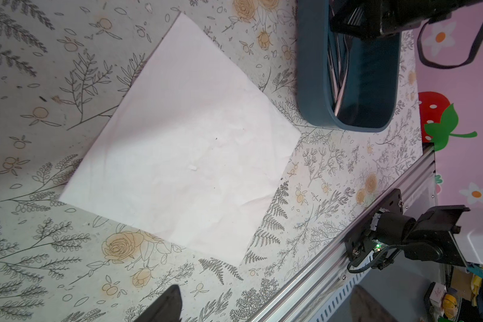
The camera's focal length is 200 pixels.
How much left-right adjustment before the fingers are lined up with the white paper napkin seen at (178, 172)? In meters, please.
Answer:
left by 0.09m
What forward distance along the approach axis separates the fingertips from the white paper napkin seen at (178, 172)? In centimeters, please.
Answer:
14cm
